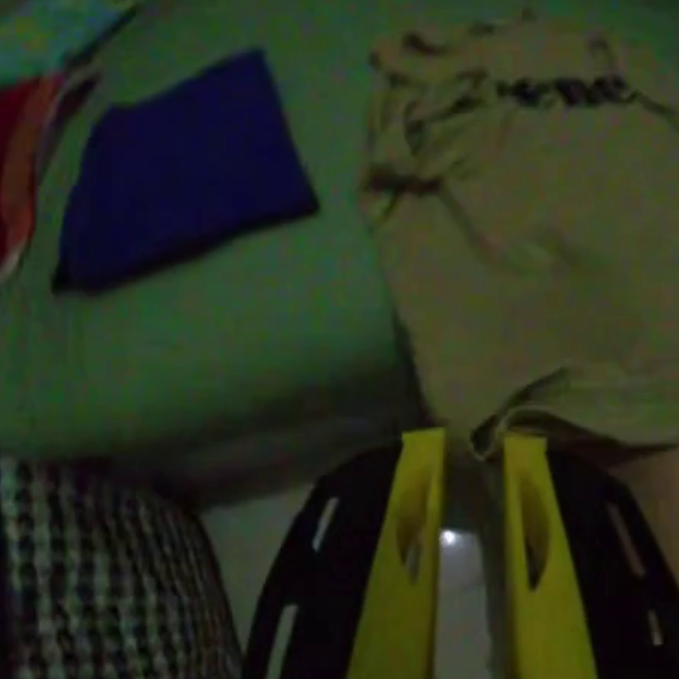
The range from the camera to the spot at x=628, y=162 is 48 centimeters.
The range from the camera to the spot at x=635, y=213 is 44 centimeters.
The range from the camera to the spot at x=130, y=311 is 48 centimeters.
